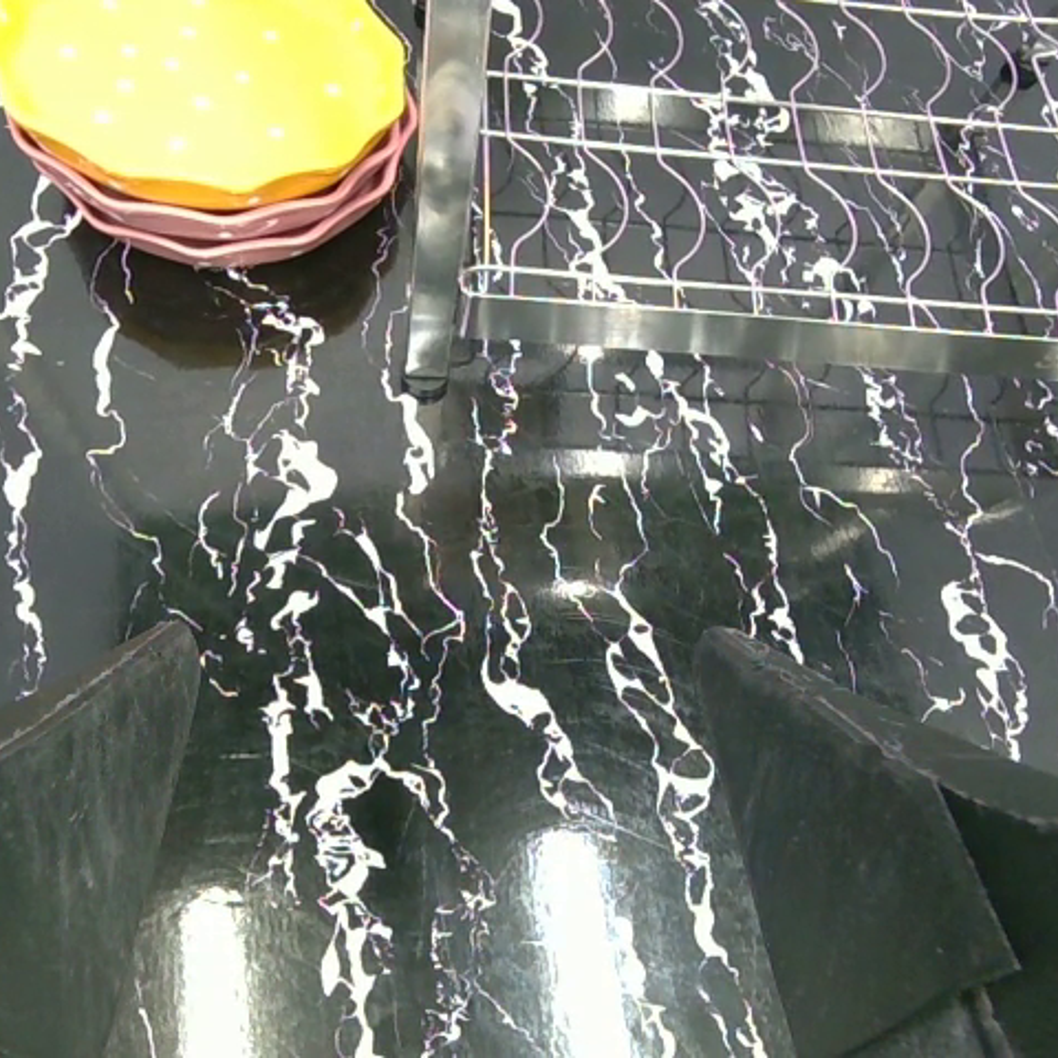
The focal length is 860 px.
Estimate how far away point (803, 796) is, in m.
0.106
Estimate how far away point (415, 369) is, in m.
0.408
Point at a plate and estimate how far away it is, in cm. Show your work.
Location: (208, 104)
Edges: (3, 104), (402, 104)
Size in pixels = 402 - 3 = 399 px
Real size ≈ 17.7 cm
Distance = focal length × real size / size in pixels = 860 × 17.7 / 399 = 38.2 cm
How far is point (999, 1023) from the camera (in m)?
0.072
